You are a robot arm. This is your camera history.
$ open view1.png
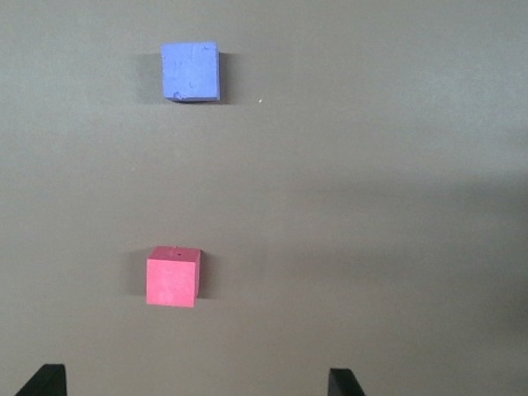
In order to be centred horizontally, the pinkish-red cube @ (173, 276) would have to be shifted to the right.
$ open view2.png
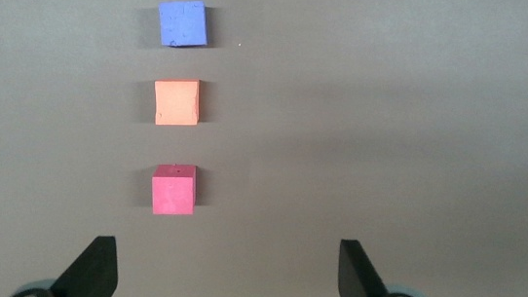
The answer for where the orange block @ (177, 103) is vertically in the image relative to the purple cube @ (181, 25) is down.
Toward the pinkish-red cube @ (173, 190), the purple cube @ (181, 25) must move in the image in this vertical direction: down.
